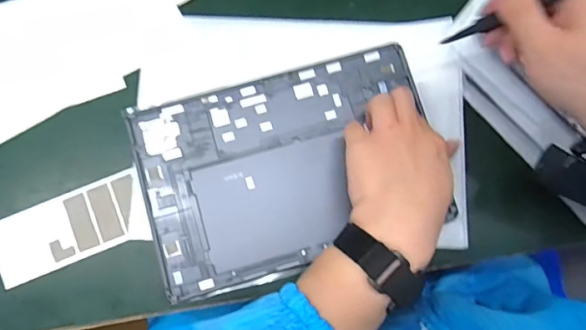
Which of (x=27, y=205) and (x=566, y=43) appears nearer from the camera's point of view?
(x=566, y=43)

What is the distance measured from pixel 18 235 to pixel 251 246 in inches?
7.92

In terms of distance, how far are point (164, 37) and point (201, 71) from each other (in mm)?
48

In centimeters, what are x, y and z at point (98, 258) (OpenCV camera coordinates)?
(-16.5, 8.0, 39.7)

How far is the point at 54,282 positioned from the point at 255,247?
17.0 centimetres

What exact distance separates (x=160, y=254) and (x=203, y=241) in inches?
1.45

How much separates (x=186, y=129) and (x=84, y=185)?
105 mm

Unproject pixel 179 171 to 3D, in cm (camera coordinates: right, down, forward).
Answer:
(-9.9, 0.6, 40.8)

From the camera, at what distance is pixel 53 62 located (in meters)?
0.424

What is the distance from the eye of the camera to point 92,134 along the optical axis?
422 mm

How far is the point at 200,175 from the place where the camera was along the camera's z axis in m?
0.408

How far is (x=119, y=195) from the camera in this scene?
0.410 m

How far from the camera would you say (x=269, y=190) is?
41.2cm

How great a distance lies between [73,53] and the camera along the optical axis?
42.6cm

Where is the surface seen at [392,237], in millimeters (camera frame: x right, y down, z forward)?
(66, 48, 308)

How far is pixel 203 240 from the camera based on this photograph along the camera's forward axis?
0.400m

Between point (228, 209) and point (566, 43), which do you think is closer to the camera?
point (566, 43)

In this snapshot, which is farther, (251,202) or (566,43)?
(251,202)

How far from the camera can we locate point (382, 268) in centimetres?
30.1

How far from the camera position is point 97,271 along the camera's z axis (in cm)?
39.5

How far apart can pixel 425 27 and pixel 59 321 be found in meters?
0.409
